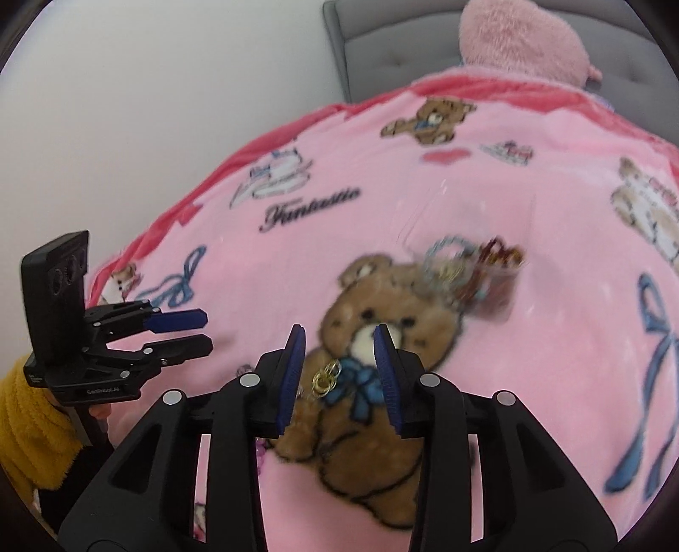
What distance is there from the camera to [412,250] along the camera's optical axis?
0.263 m

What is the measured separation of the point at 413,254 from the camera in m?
0.259

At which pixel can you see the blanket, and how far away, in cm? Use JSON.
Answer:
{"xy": [297, 263], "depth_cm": 31.2}

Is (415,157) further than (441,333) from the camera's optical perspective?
Yes

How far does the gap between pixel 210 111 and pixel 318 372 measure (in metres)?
0.968

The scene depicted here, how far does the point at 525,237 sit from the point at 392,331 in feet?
0.542

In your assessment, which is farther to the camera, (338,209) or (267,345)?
(338,209)

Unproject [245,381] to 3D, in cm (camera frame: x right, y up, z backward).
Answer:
(-3.0, -3.7, -7.5)

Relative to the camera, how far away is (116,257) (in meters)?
0.529

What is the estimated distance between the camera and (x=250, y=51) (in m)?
0.723

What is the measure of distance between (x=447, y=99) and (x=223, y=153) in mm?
774

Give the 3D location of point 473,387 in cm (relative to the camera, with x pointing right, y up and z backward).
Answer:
(9.2, -8.1, -14.5)

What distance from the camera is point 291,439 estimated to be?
0.162 metres

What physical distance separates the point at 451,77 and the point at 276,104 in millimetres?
696

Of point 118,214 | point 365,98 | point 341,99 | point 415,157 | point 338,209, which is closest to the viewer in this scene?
point 338,209

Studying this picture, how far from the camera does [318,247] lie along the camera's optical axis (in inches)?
12.54

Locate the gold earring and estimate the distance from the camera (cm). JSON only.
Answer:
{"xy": [326, 377], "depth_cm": 19.3}

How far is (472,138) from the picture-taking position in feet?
1.279

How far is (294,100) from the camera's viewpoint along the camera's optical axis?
0.931m

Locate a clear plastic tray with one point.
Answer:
[428,212]
